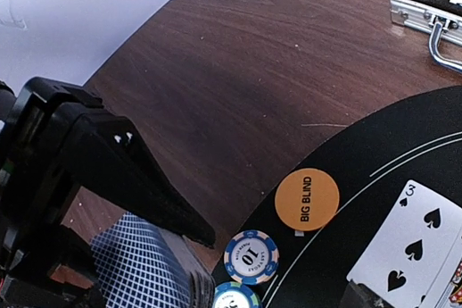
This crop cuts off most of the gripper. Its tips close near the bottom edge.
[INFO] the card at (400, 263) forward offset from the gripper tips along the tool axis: 59mm
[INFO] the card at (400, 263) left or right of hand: right
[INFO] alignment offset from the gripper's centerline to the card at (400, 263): 117mm to the right / 52mm down
